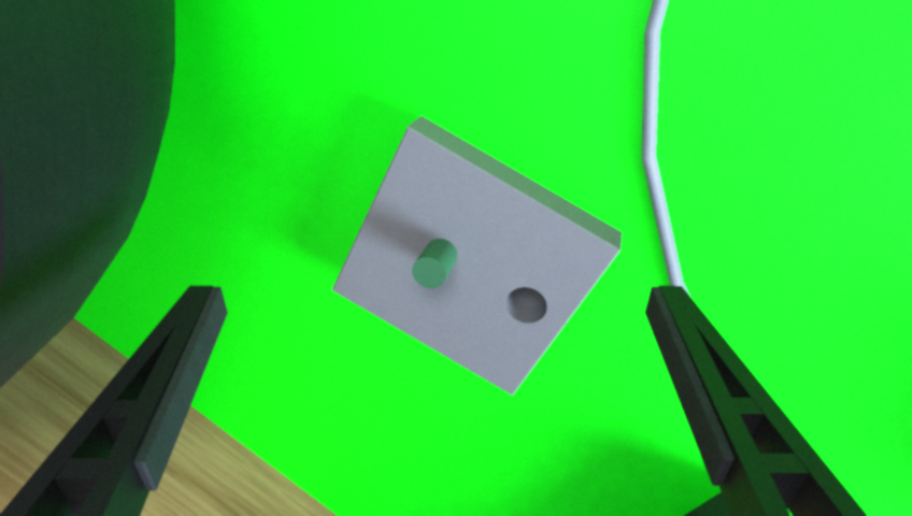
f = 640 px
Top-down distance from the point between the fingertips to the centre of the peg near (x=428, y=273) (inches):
1.2 inches
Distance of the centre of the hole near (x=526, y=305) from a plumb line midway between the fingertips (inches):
1.5 inches
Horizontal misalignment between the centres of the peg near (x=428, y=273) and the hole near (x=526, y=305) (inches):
1.2 inches
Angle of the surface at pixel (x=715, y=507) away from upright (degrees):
0°
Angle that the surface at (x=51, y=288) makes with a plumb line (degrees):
2°
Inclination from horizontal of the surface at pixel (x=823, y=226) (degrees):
0°
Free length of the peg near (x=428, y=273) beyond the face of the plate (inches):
0.5 inches
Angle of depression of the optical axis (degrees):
60°
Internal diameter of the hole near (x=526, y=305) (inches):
0.5 inches
